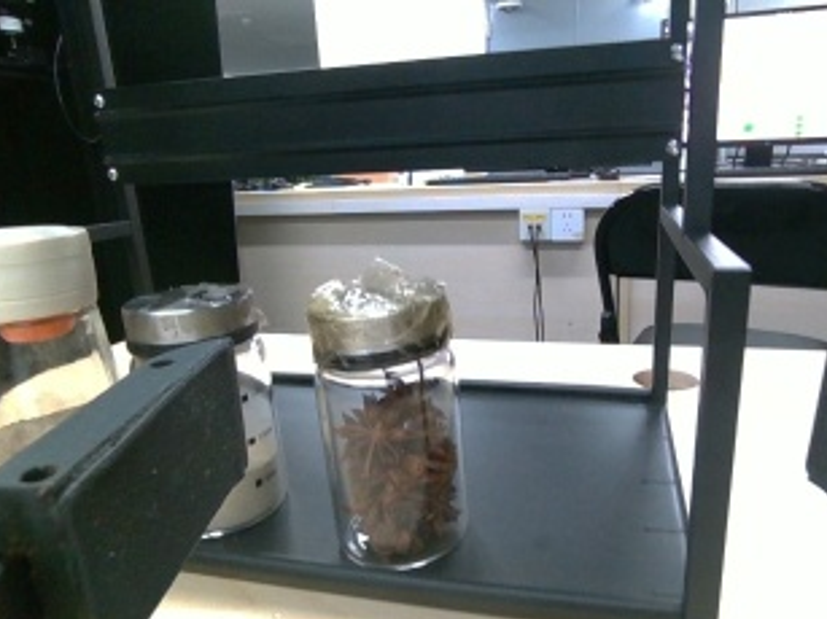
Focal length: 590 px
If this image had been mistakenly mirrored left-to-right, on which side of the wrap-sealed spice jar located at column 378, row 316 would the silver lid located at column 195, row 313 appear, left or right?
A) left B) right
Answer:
B)
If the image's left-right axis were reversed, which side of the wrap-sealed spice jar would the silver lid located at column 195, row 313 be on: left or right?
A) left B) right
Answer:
B)
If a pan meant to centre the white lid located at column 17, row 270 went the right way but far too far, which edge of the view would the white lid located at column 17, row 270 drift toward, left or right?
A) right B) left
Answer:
A)
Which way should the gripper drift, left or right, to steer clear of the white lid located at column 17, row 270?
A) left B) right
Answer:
B)
